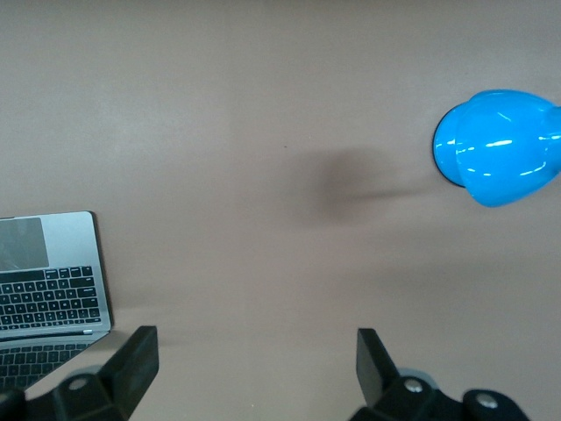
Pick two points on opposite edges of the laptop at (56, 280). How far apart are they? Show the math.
True size ≈ 25.3 cm
Edge pixels: (56, 214), (56, 367)
Size in pixels = 367 − 214 = 153 px
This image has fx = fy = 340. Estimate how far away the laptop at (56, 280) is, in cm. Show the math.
Depth = focal length × true size ÷ size in pixels = 340 × 25.3 ÷ 153 = 56.2 cm
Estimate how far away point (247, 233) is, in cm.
56.7
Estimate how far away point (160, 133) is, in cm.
54.3
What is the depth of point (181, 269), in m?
0.574
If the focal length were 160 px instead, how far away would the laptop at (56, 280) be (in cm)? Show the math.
Depth = focal length × true size ÷ size in pixels = 160 × 25.3 ÷ 153 = 26.5 cm
